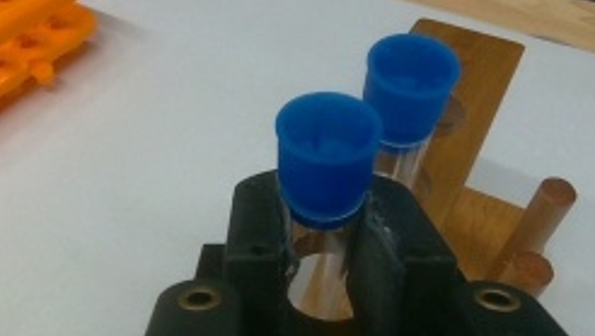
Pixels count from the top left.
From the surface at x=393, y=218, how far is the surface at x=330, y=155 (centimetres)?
They're about 1.8 cm apart.
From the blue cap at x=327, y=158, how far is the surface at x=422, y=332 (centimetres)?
They're about 2.9 cm apart.
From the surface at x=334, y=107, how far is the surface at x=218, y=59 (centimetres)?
They're about 24.9 cm apart.
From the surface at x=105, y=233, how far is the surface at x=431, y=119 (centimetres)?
They're about 17.9 cm apart.
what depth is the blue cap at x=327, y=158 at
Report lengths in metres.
The depth is 0.071 m.
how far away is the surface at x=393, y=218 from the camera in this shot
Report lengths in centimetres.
Looks like 8.2 cm.
